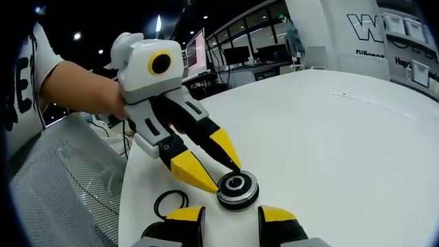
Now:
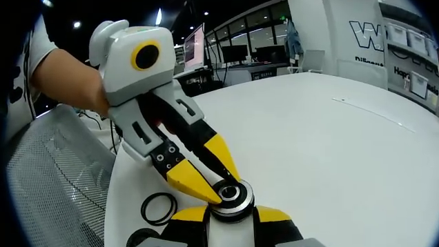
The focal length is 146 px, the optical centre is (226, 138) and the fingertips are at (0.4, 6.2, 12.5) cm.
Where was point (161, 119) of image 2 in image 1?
[172, 121]
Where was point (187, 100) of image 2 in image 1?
[194, 102]
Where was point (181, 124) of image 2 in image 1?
[190, 120]
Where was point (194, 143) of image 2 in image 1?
[202, 136]
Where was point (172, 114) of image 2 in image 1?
[182, 113]
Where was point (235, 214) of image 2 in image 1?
[240, 202]
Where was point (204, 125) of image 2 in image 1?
[209, 121]
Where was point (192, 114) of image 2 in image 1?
[199, 113]
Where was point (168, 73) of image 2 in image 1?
[178, 79]
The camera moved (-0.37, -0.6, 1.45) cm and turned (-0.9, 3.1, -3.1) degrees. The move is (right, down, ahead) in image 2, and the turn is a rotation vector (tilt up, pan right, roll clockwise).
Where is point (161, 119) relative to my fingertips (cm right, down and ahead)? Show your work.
Match in image 1: (172, 121)
Lens distortion: small
Corrected for the turn = (172, 121) rotated by (0.9, -3.1, 3.1) degrees = (164, 115)
Disparity in y = 115 - 119 = -4 px, too small to triangulate
Depth ≈ 16.2 cm
Right of the camera ≈ -7.8 cm
Down from the camera ≈ -2.2 cm
From the fingertips = (right, down, depth) - fingertips = (-7.8, -2.2, 16.2) - (0.4, 6.2, 12.5) = (-8.2, -8.4, 3.7) cm
Between the fingers? no
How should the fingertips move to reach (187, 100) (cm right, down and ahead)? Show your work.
Match in image 1: (194, 102)
Lens distortion: small
Corrected for the turn = (194, 102) rotated by (0.9, -3.1, 3.1) degrees = (188, 97)
Disparity in y = 97 - 100 = -3 px, too small to triangulate
Depth ≈ 15.2 cm
Right of the camera ≈ -4.3 cm
Down from the camera ≈ -4.2 cm
From the fingertips = (right, down, depth) - fingertips = (-4.3, -4.2, 15.2) - (0.4, 6.2, 12.5) = (-4.7, -10.4, 2.7) cm
Between the fingers? no
